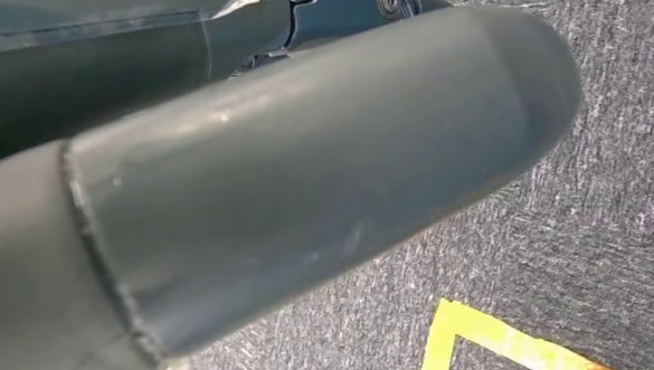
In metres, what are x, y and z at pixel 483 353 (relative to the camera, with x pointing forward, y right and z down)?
(0.614, 0.202, 0.217)

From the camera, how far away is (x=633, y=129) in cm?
48.4

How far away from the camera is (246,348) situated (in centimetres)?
98.8

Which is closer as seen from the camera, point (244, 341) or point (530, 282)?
point (530, 282)

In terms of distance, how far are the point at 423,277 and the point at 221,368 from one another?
576mm

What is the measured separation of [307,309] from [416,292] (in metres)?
0.242

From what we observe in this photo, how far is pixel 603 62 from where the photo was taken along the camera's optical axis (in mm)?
504

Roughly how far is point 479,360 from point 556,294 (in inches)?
5.60

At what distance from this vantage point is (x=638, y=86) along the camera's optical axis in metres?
0.479

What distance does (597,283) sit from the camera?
0.512 m

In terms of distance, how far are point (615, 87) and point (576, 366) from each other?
12.32 inches

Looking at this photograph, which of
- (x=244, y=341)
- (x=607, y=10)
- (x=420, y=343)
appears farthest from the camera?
(x=244, y=341)

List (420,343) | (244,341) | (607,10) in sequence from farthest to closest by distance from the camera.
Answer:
1. (244,341)
2. (420,343)
3. (607,10)

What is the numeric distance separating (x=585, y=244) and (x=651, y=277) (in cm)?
7.2

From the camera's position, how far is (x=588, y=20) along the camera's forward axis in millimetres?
515

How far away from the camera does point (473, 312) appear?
624mm

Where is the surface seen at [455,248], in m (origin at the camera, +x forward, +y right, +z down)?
(0.644, 0.174, 0.086)

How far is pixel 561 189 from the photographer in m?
0.540

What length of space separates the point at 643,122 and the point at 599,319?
0.217 metres

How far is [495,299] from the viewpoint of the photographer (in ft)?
1.972

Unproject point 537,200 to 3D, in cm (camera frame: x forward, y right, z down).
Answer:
(56.1, 25.2, 1.9)

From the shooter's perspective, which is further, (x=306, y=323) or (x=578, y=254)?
(x=306, y=323)

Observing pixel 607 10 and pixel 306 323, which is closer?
pixel 607 10
